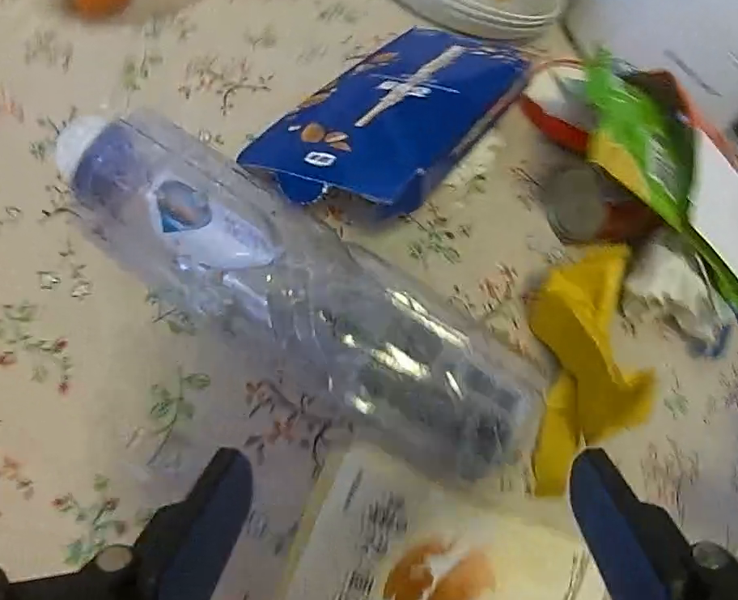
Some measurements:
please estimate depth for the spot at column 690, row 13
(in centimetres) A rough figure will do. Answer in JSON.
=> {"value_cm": 29}
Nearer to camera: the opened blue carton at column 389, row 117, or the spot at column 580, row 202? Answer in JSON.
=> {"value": "opened blue carton"}
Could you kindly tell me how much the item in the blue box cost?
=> I'm sorry, but I can't tell the price from the photo.
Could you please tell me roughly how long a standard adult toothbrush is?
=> About 18 to 20 centimetres
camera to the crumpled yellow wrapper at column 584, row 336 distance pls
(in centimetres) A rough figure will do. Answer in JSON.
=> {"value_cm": 22}
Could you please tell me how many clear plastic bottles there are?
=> There is one clear plastic bottle.
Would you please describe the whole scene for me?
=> Various items of packaging are scattered over a pale surface with a floral pattern. A plastic bottle lies across the middle, with a blue box above it and yellow and green wrappers to the right. Two dark gripper fingers reach in from the bottom of the view.
